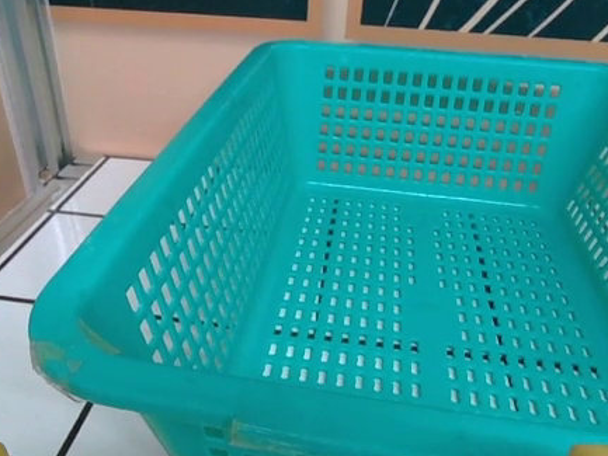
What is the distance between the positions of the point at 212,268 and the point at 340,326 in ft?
0.277

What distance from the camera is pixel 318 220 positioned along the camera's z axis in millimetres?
398

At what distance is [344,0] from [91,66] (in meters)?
0.220

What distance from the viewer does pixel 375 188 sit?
1.431ft

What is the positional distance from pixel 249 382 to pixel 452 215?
314mm

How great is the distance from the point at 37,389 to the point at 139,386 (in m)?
0.161

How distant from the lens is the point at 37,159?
1.563ft

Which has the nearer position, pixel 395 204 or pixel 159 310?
pixel 159 310

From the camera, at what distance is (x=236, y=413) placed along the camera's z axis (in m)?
0.119

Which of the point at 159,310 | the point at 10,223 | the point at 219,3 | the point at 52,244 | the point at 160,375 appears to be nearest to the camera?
the point at 160,375

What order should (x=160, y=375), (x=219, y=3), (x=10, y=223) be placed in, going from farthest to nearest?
(x=219, y=3) > (x=10, y=223) > (x=160, y=375)

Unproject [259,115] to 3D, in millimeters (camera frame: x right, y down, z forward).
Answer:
(-28, -69, 346)

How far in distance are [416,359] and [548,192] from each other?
20.5cm

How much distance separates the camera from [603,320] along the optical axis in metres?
0.311

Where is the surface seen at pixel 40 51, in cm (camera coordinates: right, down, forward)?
(-22.0, -14.7, 46.1)

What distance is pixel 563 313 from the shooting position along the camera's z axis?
1.049 feet

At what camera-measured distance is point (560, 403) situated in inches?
10.25

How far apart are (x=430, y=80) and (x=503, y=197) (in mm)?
102

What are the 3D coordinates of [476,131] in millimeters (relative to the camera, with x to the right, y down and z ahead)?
(125, -70, 414)

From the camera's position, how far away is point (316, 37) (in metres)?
0.453

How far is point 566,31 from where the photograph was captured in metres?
0.431

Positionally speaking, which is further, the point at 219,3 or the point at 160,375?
the point at 219,3

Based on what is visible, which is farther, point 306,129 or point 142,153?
point 142,153
